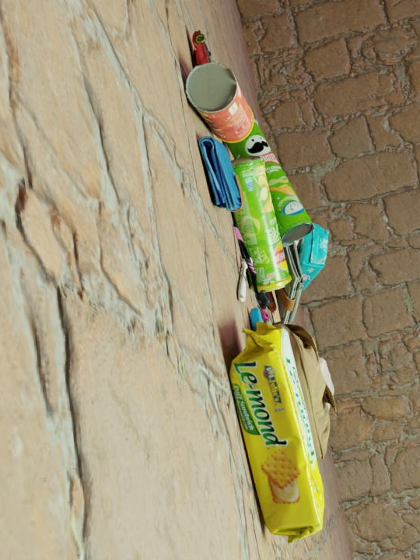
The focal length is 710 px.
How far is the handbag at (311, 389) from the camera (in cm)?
103.8
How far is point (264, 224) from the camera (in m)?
1.151
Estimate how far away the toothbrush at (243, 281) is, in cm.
108.5
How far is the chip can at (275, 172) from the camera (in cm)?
126.8
